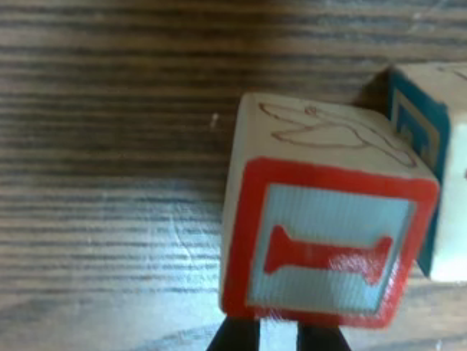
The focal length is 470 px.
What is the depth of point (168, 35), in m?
0.09
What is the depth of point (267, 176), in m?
0.06
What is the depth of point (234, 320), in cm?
8.2
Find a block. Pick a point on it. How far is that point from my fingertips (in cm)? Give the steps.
Where the fingertips would meet: at (267, 327), depth ~ 9.5 cm
Block: at (332, 189), depth ~ 6.5 cm
Forward = object depth - fingertip depth = 6.5 - 9.5 = -3.0 cm
Right of the fingertips ~ 0.9 cm
Down from the fingertips ~ -3.0 cm
Total distance = sqrt(forward**2 + right**2 + down**2) = sqrt((-3.0)**2 + 0.9**2 + (-3.0)**2) = 4.3 cm
